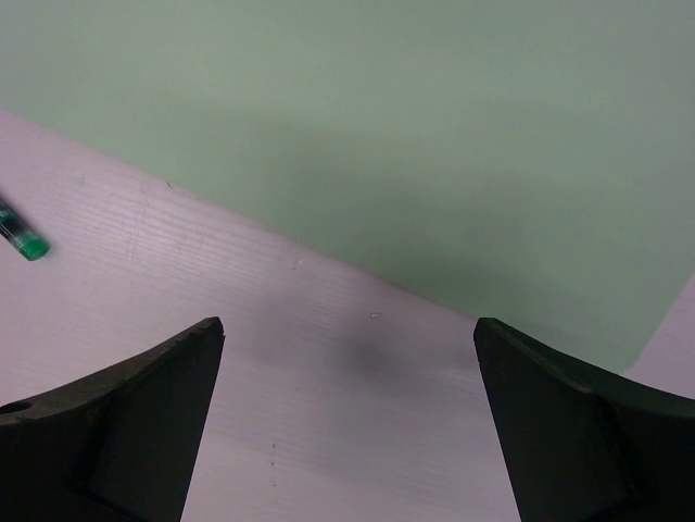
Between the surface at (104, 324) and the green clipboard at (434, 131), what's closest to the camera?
I'd say the green clipboard at (434, 131).
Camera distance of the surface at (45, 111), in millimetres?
The camera is 180mm from the surface at (45, 111).
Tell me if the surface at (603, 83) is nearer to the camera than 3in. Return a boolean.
false
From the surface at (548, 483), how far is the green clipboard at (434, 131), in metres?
About 0.122m apart.
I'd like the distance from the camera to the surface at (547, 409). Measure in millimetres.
Somewhere near 96mm.
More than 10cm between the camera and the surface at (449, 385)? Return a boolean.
true
